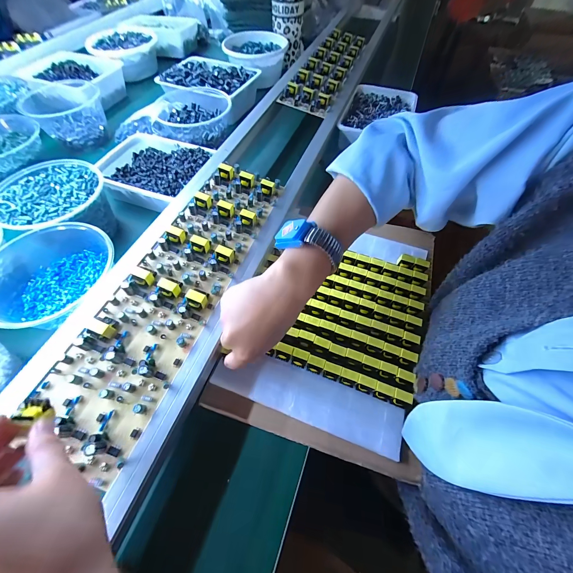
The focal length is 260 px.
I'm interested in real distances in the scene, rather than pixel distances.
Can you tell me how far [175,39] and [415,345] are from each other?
3.425 ft

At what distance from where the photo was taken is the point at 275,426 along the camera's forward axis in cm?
28.8

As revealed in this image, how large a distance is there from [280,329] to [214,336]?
0.088 metres

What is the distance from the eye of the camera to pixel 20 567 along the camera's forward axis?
118 mm

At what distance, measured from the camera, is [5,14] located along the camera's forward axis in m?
1.412

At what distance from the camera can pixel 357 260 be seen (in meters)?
0.377

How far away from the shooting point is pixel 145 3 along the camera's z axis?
867mm

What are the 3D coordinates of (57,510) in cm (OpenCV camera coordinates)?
(-12.1, 11.8, 13.7)

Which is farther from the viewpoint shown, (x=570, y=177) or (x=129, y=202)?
(x=129, y=202)

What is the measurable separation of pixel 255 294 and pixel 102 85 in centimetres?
76.3

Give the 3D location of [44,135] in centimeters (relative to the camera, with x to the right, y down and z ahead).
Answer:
(-48.9, -30.5, 52.4)

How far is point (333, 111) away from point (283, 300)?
1.565ft

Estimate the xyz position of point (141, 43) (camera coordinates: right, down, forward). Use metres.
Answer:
(-0.396, -0.663, 0.706)

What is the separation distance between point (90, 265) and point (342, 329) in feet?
1.145

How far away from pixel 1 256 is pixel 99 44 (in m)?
0.722

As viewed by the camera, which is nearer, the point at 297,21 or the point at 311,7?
the point at 297,21

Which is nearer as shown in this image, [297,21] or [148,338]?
[148,338]

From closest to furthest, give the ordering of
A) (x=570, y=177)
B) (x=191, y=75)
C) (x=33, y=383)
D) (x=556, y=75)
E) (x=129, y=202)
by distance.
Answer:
(x=570, y=177) → (x=33, y=383) → (x=129, y=202) → (x=191, y=75) → (x=556, y=75)

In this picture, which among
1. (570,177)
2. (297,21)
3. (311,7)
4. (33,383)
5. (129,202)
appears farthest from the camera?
(311,7)

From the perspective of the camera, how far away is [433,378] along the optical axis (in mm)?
239

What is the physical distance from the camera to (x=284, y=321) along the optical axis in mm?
243

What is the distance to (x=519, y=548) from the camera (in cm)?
14.0

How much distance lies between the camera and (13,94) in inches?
20.17
